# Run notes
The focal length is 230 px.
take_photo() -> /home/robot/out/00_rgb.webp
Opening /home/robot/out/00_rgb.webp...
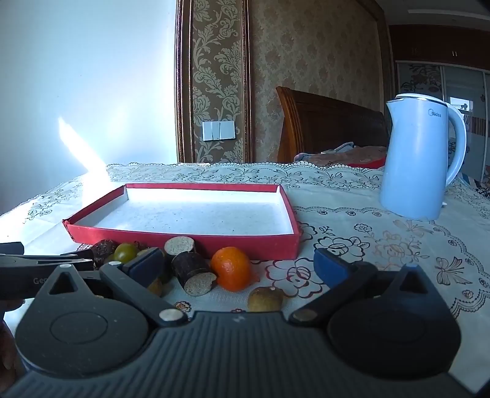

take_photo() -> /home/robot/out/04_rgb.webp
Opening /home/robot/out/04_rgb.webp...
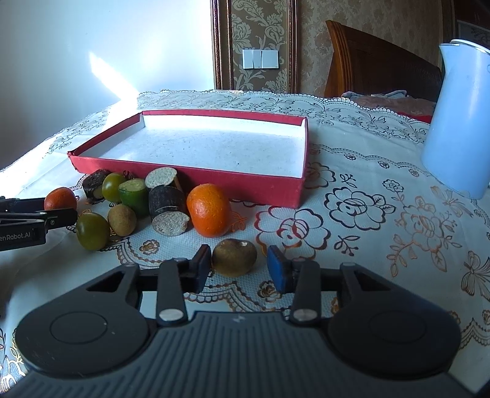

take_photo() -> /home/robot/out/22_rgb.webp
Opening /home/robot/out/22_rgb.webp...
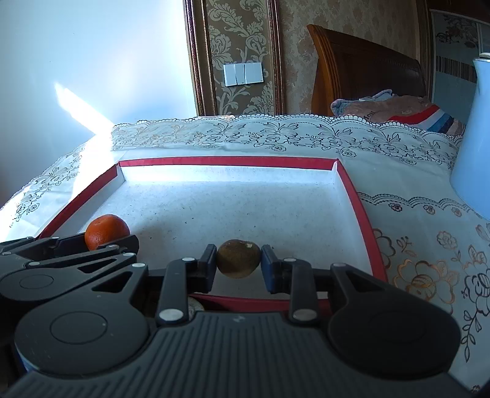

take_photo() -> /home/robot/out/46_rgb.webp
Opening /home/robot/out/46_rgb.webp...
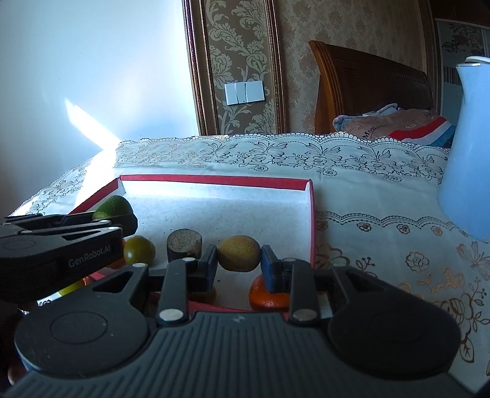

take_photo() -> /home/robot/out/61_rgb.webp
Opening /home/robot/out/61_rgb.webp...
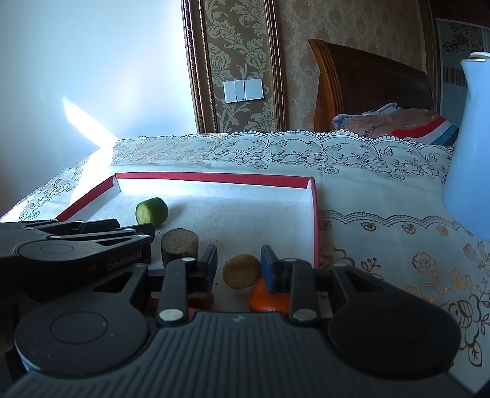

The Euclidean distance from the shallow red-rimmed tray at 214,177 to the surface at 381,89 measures 143.3 cm.
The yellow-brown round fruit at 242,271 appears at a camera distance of 13.4 cm.
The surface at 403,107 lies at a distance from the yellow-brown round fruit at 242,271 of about 187.6 cm.
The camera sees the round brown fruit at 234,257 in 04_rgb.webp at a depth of 14.5 cm.
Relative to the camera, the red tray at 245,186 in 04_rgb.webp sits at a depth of 21.1 cm.
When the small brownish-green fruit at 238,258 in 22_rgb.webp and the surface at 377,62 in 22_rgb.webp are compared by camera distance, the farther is the surface at 377,62 in 22_rgb.webp.
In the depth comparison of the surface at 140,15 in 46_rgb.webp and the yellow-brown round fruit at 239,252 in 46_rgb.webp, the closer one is the yellow-brown round fruit at 239,252 in 46_rgb.webp.
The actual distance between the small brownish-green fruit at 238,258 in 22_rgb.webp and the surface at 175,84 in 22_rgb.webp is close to 82.1 cm.
